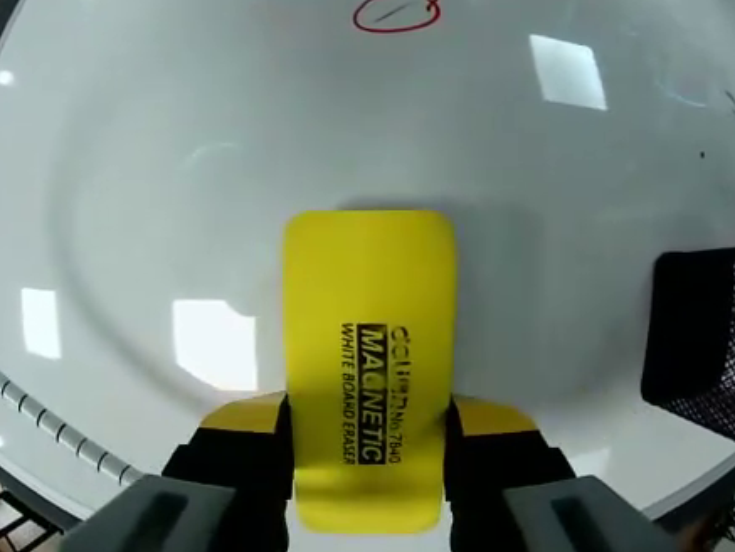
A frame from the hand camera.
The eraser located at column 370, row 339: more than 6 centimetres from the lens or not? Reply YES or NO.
YES.
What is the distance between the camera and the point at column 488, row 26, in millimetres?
Roughly 123 millimetres.
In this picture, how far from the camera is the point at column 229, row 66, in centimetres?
Roughly 12.5 centimetres.
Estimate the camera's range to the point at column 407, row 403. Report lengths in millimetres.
Roughly 92 millimetres.
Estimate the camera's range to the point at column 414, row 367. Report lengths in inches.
Roughly 3.6 inches.
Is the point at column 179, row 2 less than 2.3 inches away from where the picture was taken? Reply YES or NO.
NO.
